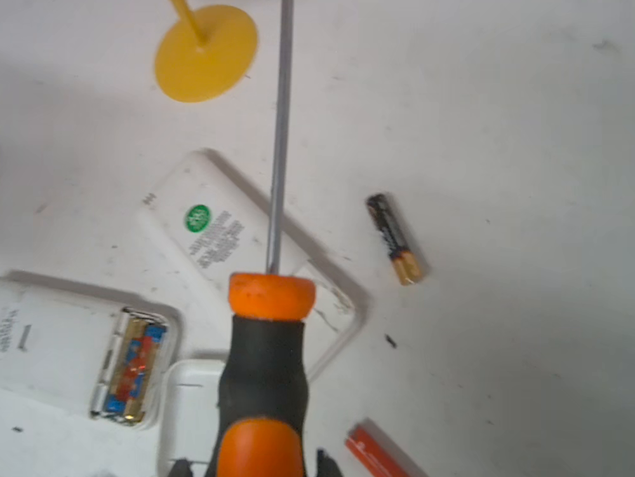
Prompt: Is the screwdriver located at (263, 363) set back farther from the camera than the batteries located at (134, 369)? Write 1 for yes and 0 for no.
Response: 0

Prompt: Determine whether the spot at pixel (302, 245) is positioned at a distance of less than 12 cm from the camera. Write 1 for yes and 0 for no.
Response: 0

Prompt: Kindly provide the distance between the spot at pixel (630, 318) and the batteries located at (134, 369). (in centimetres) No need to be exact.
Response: The actual distance between the spot at pixel (630, 318) and the batteries located at (134, 369) is close to 22 cm.

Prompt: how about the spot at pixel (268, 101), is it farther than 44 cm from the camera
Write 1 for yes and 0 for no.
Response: 0

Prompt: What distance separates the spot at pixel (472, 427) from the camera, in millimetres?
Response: Along the camera's viewing axis, the spot at pixel (472, 427) is 185 mm out.

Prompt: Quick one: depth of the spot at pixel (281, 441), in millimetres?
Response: The spot at pixel (281, 441) sits 81 mm from the camera.

